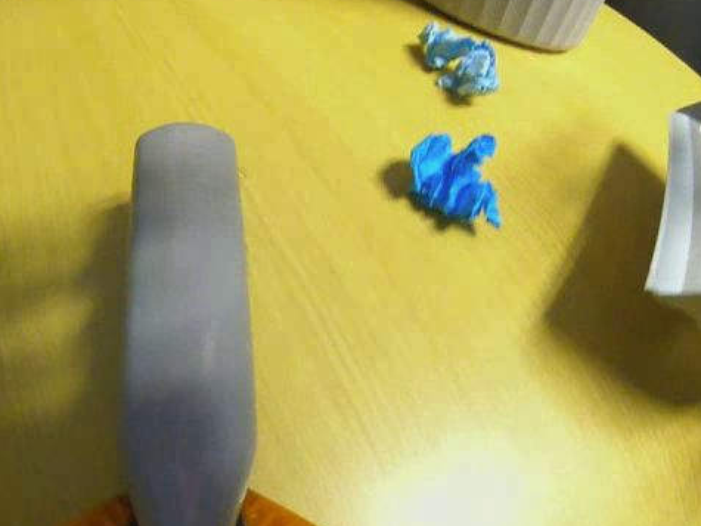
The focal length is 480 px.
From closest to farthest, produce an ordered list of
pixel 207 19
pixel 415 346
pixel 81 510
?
1. pixel 81 510
2. pixel 415 346
3. pixel 207 19

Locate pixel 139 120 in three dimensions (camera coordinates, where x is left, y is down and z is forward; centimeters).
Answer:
(10.1, -8.4, 21.0)

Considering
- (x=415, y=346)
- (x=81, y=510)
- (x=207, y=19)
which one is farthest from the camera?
(x=207, y=19)

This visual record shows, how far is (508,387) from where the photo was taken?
0.179 m

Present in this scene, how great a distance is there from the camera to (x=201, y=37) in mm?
260

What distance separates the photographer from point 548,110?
0.970 feet

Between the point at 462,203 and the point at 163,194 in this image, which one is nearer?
the point at 163,194

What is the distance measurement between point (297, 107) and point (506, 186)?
4.69 inches

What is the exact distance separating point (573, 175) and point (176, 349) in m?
0.252

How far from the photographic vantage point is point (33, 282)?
0.501 ft

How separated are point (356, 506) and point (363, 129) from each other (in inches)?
7.63

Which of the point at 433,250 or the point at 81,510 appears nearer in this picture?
the point at 81,510

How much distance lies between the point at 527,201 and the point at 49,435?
24.7cm

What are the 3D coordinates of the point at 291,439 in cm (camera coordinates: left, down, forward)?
(1.7, 6.7, 14.9)

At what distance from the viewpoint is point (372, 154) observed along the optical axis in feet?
0.750

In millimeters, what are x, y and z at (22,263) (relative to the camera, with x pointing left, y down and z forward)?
(130, -1, 156)

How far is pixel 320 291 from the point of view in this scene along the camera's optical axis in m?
0.182

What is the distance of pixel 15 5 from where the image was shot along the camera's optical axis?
0.854 feet

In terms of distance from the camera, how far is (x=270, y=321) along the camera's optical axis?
170 millimetres

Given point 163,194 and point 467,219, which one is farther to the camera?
point 467,219

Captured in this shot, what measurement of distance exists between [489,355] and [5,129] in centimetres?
26.6

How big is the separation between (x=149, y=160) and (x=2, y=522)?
151 millimetres

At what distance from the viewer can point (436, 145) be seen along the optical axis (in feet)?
0.686
